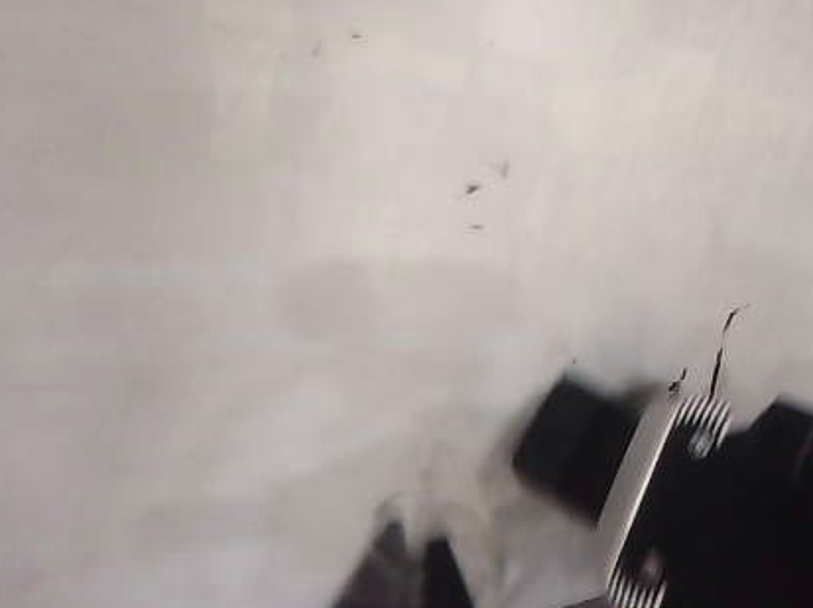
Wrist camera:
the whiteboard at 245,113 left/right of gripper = left
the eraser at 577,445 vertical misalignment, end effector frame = down: 18.9 cm
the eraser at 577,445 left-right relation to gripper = right
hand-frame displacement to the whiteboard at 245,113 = left: 6.5 cm, down: 2.5 cm and forward: 17.1 cm
